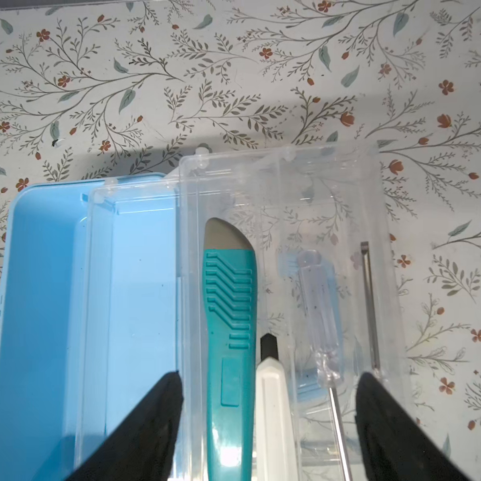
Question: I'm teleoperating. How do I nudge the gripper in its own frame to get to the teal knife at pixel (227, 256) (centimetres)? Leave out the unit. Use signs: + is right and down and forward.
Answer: [-2, +0, +8]

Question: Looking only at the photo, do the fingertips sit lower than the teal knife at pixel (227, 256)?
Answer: yes

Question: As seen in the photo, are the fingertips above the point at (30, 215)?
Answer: no

